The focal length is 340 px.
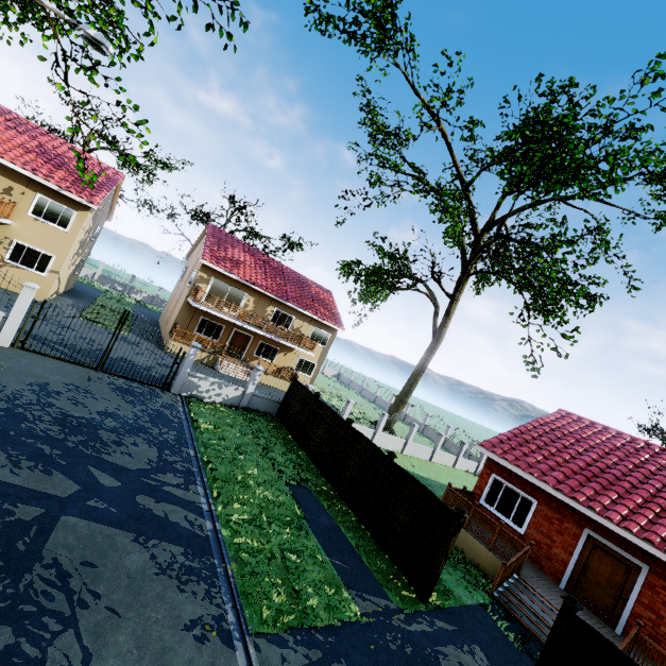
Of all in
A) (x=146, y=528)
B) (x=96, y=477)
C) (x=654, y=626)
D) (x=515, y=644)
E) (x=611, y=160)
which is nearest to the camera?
(x=146, y=528)

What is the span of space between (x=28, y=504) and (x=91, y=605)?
8.70ft

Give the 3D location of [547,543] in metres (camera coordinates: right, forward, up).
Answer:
(7.87, 12.45, -7.71)

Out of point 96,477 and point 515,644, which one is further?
point 515,644

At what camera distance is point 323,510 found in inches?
449

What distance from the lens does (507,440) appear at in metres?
15.4

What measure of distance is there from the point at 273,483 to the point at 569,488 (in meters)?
10.6

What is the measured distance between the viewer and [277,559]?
8.13 m

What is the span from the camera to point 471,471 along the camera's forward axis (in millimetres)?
28874

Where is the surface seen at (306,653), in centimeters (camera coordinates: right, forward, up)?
(-48, 616, -580)

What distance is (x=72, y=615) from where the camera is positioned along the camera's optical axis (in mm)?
5106

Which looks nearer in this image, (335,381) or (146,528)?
(146,528)

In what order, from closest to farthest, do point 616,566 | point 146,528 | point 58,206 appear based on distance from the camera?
point 146,528
point 616,566
point 58,206

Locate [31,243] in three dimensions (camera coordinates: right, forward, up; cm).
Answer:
(-1788, 2021, 529)

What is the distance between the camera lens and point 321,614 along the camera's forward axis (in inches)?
279

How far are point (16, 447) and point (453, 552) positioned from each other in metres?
13.5

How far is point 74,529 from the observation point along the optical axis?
654 cm

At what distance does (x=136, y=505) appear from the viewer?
7.90 meters

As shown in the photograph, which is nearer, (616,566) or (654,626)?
(654,626)

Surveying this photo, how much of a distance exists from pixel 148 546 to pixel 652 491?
15948mm

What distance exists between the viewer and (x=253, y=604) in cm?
672

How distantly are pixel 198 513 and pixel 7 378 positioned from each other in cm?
770

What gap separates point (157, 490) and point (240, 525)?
2.31 m
